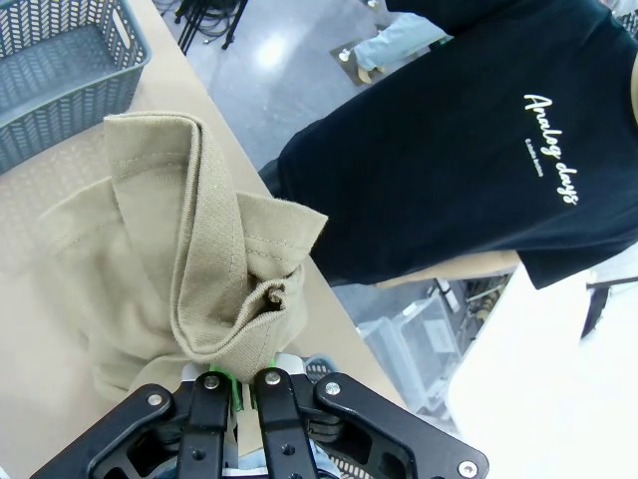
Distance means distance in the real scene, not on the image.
point [487, 19] ↔ point [370, 337] distance: 140.0 cm
point [465, 413] ↔ point [457, 231] distance: 52.9 cm
point [511, 125] ↔ point [263, 61] distance: 166.3 cm
camera range to point [457, 231]: 46.7 cm
range to point [51, 419]: 34.2 cm
point [511, 125] depth estimate: 36.3 cm
nearer item, point [465, 413] vs point [263, 61]: Point [465, 413]
camera depth of point [370, 337]: 157.3 cm
